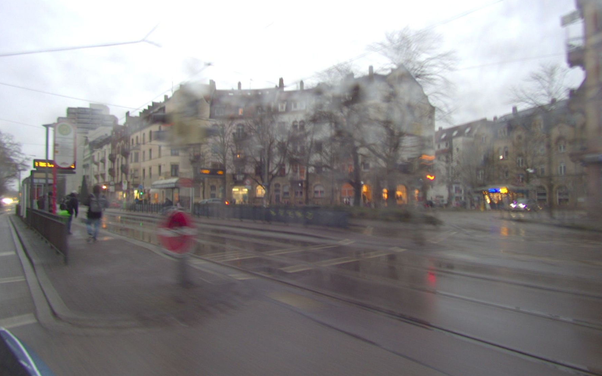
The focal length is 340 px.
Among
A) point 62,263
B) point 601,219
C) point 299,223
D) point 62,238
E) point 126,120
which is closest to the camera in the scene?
point 62,238

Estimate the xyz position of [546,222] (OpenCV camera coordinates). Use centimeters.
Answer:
(1646, 223, 2295)

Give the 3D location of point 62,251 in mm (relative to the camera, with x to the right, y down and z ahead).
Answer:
(-5145, 1325, 7237)

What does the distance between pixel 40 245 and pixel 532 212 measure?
29769 millimetres

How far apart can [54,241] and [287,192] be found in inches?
1908

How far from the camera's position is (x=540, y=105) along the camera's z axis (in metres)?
25.1

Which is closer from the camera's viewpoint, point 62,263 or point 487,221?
point 62,263

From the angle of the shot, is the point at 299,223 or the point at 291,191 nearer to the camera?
the point at 299,223

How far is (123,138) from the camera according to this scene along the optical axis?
257 feet

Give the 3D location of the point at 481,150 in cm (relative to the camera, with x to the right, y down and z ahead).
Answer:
(3669, -745, 6941)

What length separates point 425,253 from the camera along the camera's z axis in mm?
9598

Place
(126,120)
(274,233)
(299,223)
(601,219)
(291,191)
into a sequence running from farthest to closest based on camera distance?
1. (126,120)
2. (291,191)
3. (601,219)
4. (299,223)
5. (274,233)

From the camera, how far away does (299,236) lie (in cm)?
1332

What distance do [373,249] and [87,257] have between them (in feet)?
26.1

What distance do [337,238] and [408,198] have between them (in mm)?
39691

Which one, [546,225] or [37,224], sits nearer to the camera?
[37,224]

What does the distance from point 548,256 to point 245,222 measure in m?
14.4

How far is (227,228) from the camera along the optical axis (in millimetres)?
17608

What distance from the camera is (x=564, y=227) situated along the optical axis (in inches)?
731

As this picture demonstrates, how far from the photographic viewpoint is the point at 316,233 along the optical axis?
47.3 ft

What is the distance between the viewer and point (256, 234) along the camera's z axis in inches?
611

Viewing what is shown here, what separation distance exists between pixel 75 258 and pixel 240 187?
164 feet

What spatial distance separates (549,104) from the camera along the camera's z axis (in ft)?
78.4
